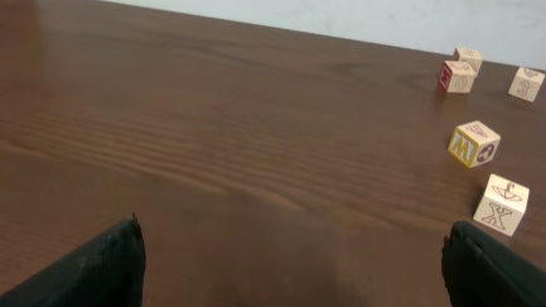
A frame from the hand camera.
Question: Tell me whether the jaws would still fall short of the block at column 503, row 202 once pushed 8 centimetres along their axis. Answer yes or no.
Answer: Yes

Question: How far do I need to slide sideways to line up with the block at column 503, row 202, in centimeters? Round it.
Answer: For the fingers to line up with the block at column 503, row 202, the hand should shift 16 centimetres right.

